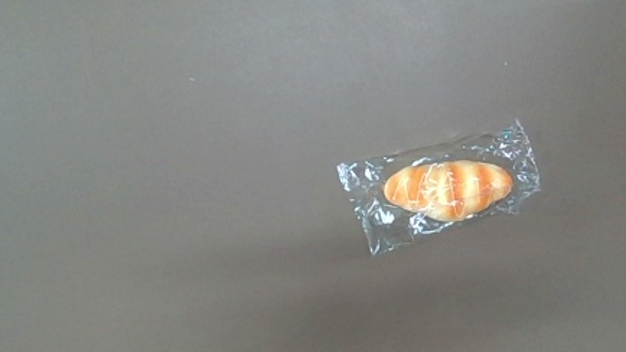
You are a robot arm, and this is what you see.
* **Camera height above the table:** 60.5 centimetres
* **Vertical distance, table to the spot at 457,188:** 2.3 centimetres
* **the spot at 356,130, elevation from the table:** 0.0 centimetres
